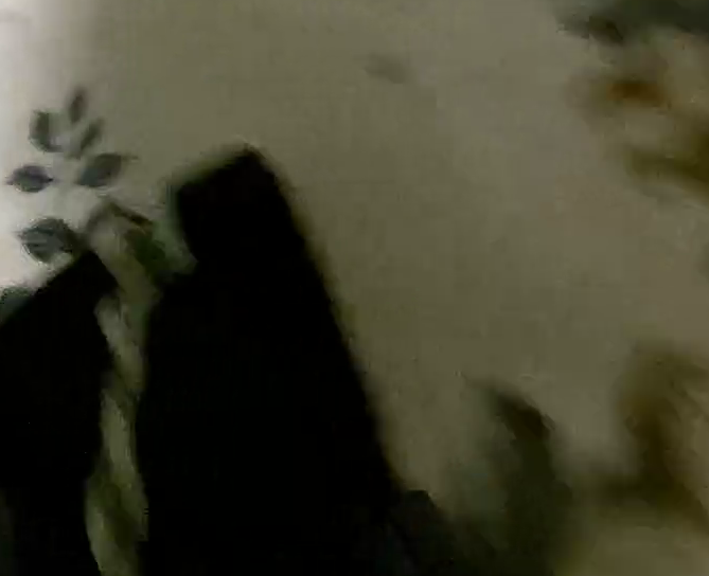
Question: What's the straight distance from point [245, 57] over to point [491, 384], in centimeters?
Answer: Roughly 12.1 cm in a straight line.

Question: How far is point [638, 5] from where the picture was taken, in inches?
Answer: The camera is 6.1 in from point [638, 5].

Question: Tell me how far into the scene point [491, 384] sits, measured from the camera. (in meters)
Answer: 0.160 m, roughly.

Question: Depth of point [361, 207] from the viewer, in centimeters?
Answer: I'd say 17.6 cm.

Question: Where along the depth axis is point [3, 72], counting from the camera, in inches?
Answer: Estimated at 9.3 in.

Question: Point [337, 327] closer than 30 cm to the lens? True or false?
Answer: True

